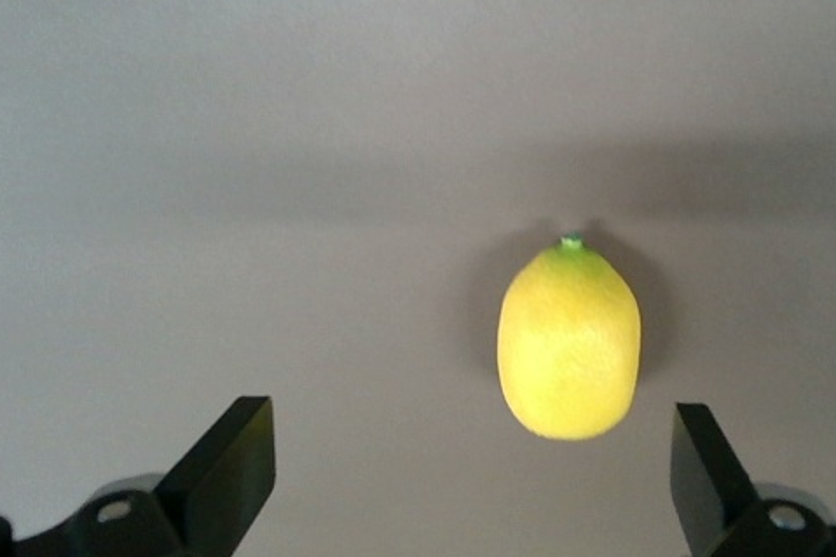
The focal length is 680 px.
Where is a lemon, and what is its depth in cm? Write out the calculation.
Location: (569, 341)
Edges: (569, 238), (569, 440)
Size in the image = 440 − 238 = 202 px
Real size ≈ 8.6 cm
Depth = focal length × real size / size in the image = 680 × 8.6 / 202 = 29.0 cm
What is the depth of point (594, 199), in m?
0.307
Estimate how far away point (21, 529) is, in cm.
43.8
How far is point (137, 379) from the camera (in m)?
0.381
